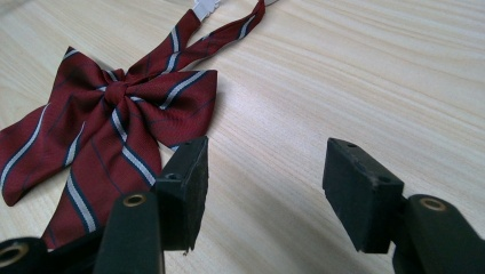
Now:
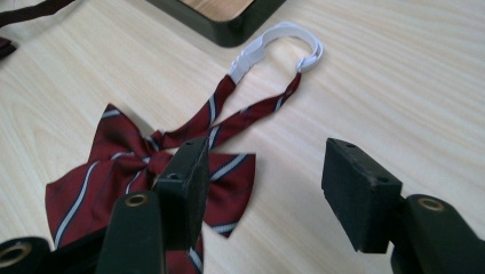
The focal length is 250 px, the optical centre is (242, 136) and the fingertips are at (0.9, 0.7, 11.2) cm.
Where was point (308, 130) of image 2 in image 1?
[275, 52]
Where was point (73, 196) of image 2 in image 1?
[26, 136]
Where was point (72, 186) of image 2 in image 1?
[26, 127]
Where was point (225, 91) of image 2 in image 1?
[189, 26]
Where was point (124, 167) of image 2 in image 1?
[81, 99]
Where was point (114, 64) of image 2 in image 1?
[83, 24]
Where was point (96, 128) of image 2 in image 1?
[56, 73]
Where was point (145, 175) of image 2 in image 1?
[103, 105]
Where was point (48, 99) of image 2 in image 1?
[14, 60]
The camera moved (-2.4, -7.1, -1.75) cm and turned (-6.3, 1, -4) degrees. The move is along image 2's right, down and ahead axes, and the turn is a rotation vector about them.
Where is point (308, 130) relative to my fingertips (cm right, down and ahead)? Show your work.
In image 1: (275, 52)
Lens distortion: small
With the camera's turn undone = (275, 52) rotated by (6.3, -1, 4) degrees = (279, 23)
Shift in y = 23 - 130 = -107 px
Pixels from centre = 23 - 136 = -113 px
Depth = (focal length * move down - pixels from centre * move ahead) / shift = (250 * (-7.1) - (-113) * (-1.75)) / (-107) = (-1775 - 197.75) / (-107) = -1972.75 / (-107) = 18.4 cm
Right of the camera = (x - centre x) * depth / focal length = (308 - 242) * 18.4 / 250 = 4.9 cm
Down from the camera = (y - centre y) * depth / focal length = (130 - 136) * 18.4 / 250 = -0.4 cm
From the fingertips = (right, down, depth) - fingertips = (4.9, -0.4, 18.4) - (0.9, 0.7, 11.2) = (4.0, -1.1, 7.2) cm
Between the fingers? no
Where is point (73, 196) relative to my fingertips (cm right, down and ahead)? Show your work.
In image 1: (26, 136)
Lens distortion: small
With the camera's turn undone = (26, 136) rotated by (6.3, -1, 4) degrees = (18, 93)
Shift in y = 93 - 196 = -103 px
Pixels from centre = 93 - 136 = -43 px
Depth = (focal length * move down - pixels from centre * move ahead) / shift = (250 * (-7.1) - (-43) * (-1.75)) / (-103) = (-1775 - 75.25) / (-103) = -1850.25 / (-103) = 18.0 cm
Right of the camera = (x - centre x) * depth / focal length = (73 - 242) * 18.0 / 250 = -12.2 cm
Down from the camera = (y - centre y) * depth / focal length = (196 - 136) * 18.0 / 250 = 4.3 cm
From the fingertips = (right, down, depth) - fingertips = (-12.2, 4.3, 18.0) - (0.9, 0.7, 11.2) = (-13.1, 3.6, 6.8) cm
Between the fingers? no
